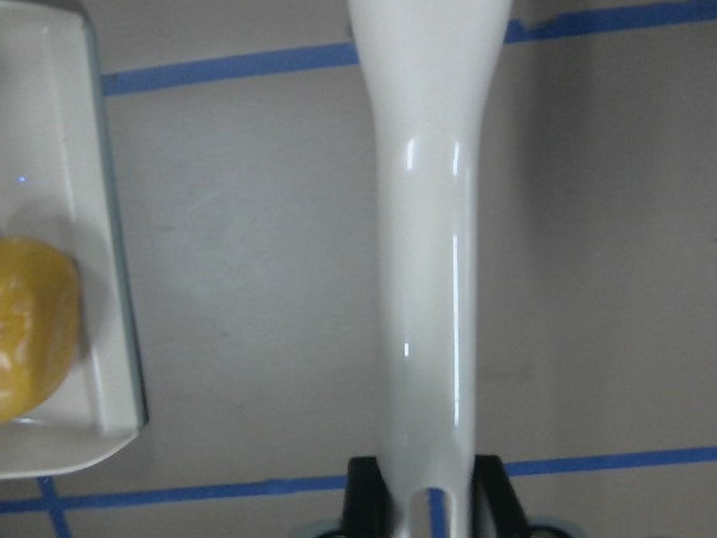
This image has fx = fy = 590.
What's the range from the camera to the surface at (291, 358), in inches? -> It's 13.1 in away.
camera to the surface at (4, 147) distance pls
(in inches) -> That's 12.1 in.
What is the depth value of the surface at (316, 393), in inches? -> Close to 13.4 in.
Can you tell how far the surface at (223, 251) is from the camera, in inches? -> Its depth is about 12.5 in.
